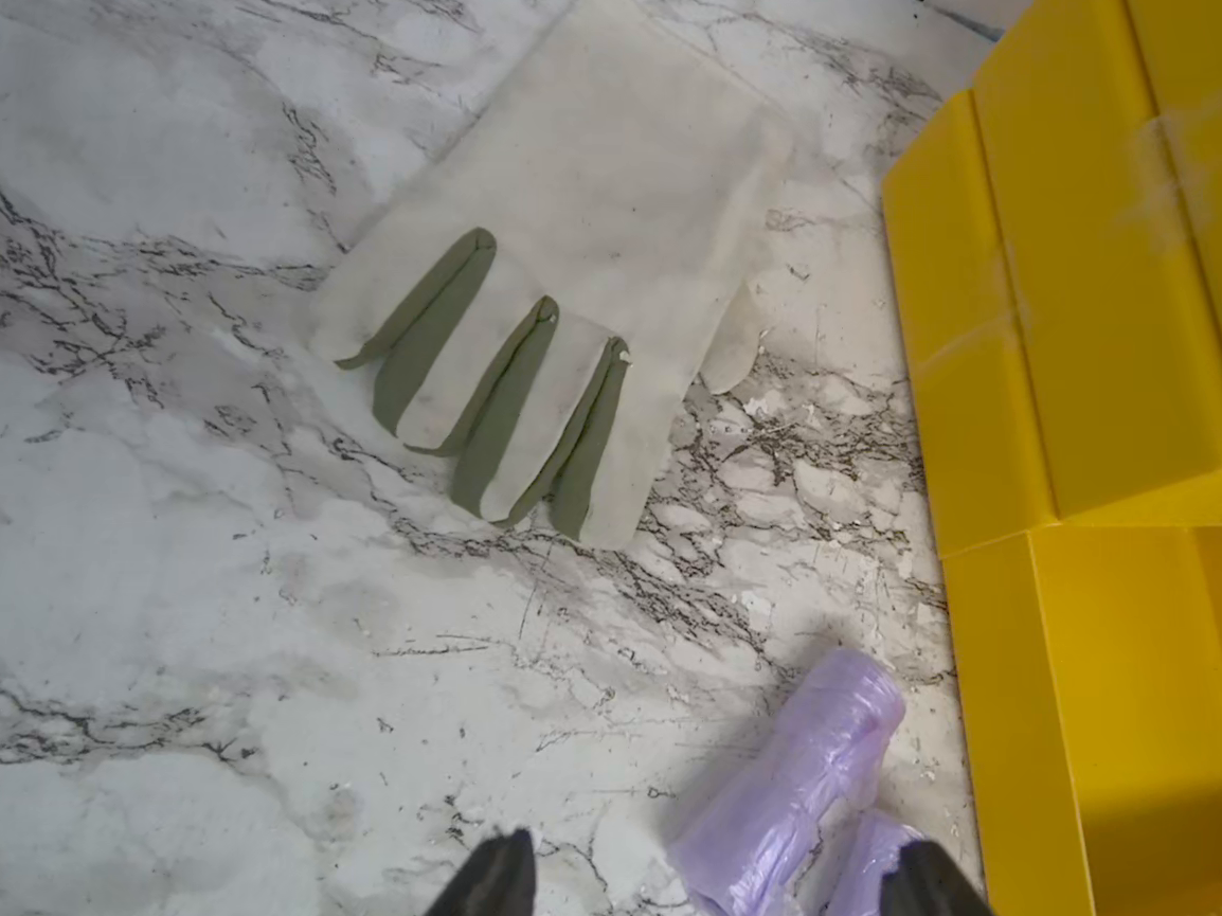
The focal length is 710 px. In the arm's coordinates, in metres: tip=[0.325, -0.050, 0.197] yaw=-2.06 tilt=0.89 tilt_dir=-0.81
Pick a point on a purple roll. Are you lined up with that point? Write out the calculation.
Purple roll: pixel (738, 850)
Where the gripper would land, going straight down: (517, 795)
Error right in the image ≈ 0.071 m
Error up in the image ≈ -0.017 m
Image right, in the arm's axes = (cos(yaw), sin(yaw)) = (cos(-2.06), sin(-2.06)) = (-0.470, -0.883)
Image up, in the arm's axes = (-sin(yaw), cos(yaw)) = (0.883, -0.470)
Move = error right × image right + error up × image up = 0.071 × (-0.470, -0.883) + (-0.017) × (0.883, -0.470) = (-0.048, -0.055) m
Target = tip + move = (0.325, -0.050) + (-0.048, -0.055) = (0.277, -0.105) m
Distance to move = √((-0.048)² + (-0.055)²) = 0.073 m
Lined up (within 0.02 m)? 0.073 ≥ 0.02, so no
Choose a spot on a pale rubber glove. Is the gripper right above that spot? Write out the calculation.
Pale rubber glove: pixel (540, 285)
Where the gripper would land, going straight down: (517, 795)
Error right in the image ≈ -0.009 m (measured in the arm's xy plane; from this camera angle, the point appears right of the landing spot)
Error up in the image ≈ 0.189 m
Image right, in the arm's axes = (cos(yaw), sin(yaw)) = (cos(-2.06), sin(-2.06)) = (-0.470, -0.883)
Image up, in the arm's axes = (-sin(yaw), cos(yaw)) = (0.883, -0.470)
Move = error right × image right + error up × image up = -0.009 × (-0.470, -0.883) + 0.189 × (0.883, -0.470) = (0.171, -0.081) m
Target = tip + move = (0.325, -0.050) + (0.171, -0.081) = (0.496, -0.131) m
Distance to move = √(0.171² + (-0.081)²) = 0.189 m
Lined up (within 0.02 m)? 0.189 ≥ 0.02, so no
